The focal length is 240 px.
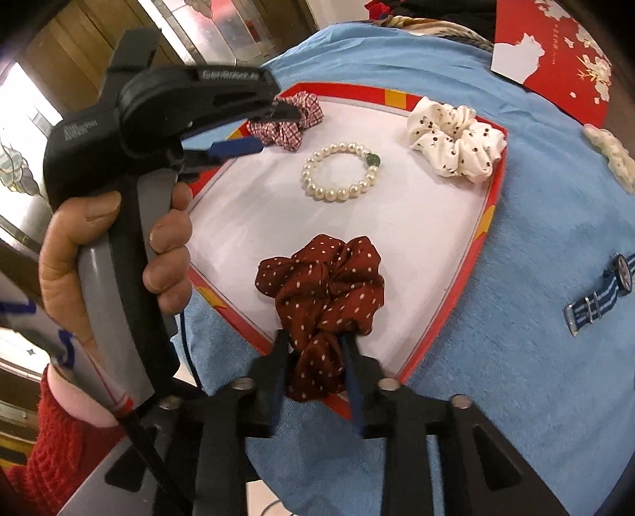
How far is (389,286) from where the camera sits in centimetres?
14.6

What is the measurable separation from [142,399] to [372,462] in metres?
0.13

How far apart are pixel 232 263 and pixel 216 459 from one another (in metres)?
0.16

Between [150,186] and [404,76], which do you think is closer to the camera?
[150,186]

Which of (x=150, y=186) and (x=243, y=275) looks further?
(x=243, y=275)

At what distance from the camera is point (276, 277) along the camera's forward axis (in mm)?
136

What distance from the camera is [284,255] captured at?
0.585 feet

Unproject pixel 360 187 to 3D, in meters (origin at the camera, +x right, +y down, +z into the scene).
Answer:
(0.035, -0.065, 0.173)

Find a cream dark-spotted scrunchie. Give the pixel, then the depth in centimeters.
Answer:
[456, 141], 14.5 centimeters

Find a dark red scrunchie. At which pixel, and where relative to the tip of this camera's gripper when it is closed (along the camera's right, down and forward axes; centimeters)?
(324, 295), offset (0.4, -2.5, -0.5)

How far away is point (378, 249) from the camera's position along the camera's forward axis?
0.516ft

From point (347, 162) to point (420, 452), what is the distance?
0.678 ft

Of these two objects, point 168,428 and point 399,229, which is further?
point 399,229

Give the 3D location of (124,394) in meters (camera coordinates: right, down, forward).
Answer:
(-0.081, 0.052, 0.071)

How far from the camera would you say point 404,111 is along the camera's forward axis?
206mm

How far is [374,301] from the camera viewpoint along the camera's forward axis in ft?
0.40

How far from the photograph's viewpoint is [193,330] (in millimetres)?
186

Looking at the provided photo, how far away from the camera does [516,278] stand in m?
0.13

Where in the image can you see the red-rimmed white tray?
[449, 314]

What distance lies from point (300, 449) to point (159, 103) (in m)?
0.20
